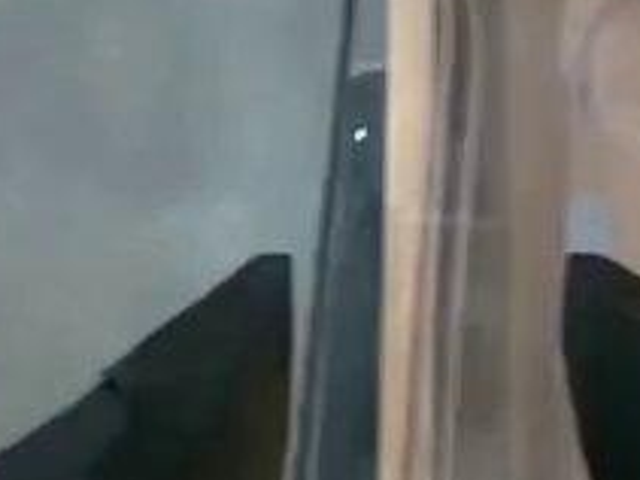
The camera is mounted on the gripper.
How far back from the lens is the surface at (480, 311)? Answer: 0.333 meters
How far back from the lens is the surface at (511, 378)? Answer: 0.332 meters
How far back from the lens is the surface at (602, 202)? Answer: 0.324 meters
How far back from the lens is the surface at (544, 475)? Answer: 0.324 meters
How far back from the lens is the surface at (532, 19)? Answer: 0.337 meters
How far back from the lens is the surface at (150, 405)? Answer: 0.071 meters
